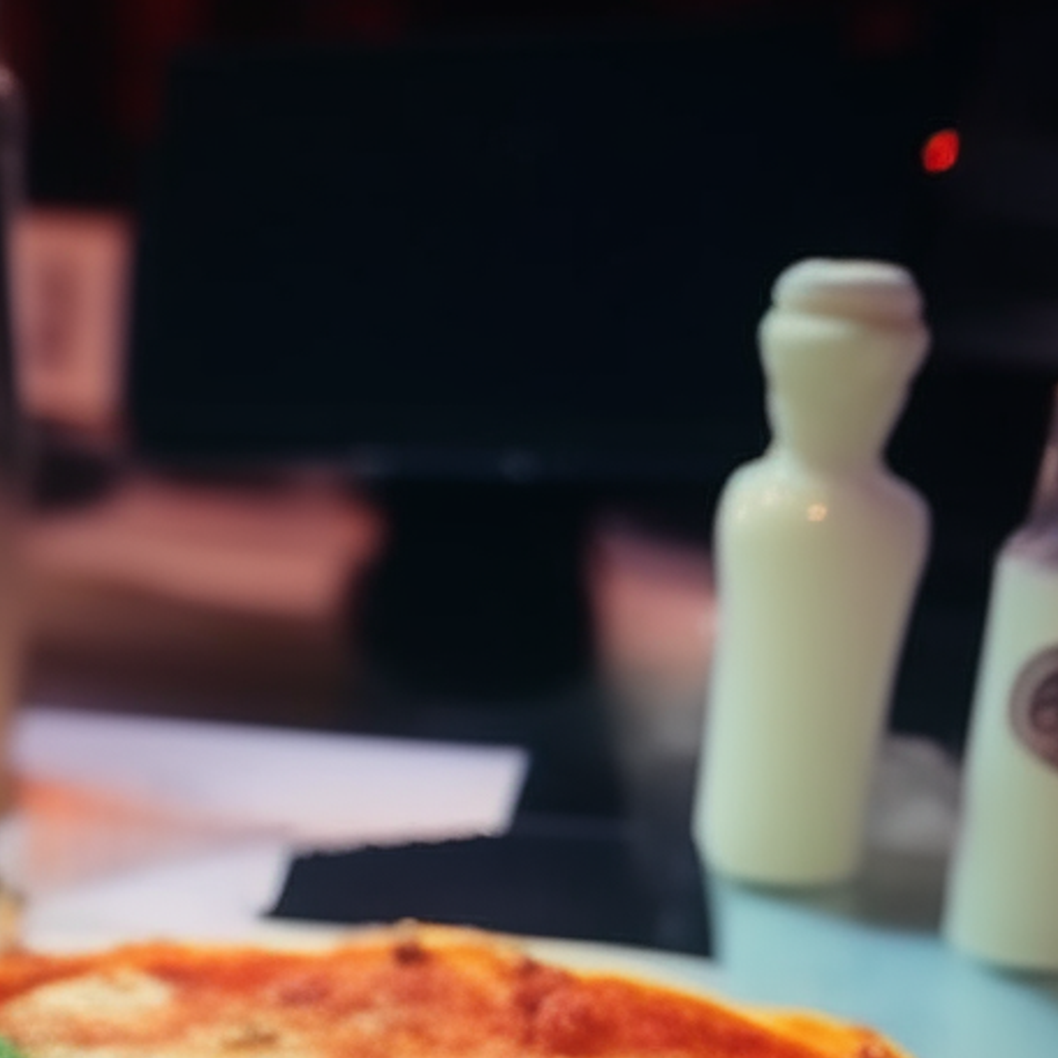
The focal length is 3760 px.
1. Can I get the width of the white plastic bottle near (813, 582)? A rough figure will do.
About 47 millimeters.
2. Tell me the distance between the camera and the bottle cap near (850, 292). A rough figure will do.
Depth: 860 millimeters.
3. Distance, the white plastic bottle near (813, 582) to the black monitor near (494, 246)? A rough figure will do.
Roughly 276 millimeters in a straight line.
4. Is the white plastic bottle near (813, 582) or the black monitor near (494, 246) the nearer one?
The nearer one is the white plastic bottle.
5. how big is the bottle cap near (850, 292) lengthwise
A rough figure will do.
Best guess, 34 millimeters.
